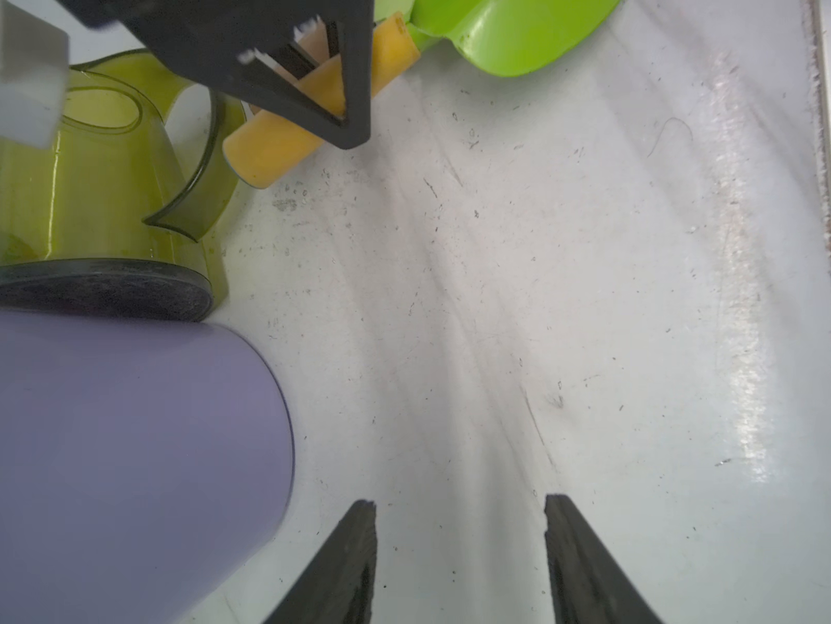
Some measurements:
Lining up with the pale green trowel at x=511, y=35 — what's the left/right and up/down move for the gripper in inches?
To aim the arm at the pale green trowel at x=511, y=35, jog it 1.1 inches right and 4.8 inches up.

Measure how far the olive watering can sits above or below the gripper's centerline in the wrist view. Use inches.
The gripper's vertical error to the olive watering can, expressed in its own frame, is 1.9 inches up.

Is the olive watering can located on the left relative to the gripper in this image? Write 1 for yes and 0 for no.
1

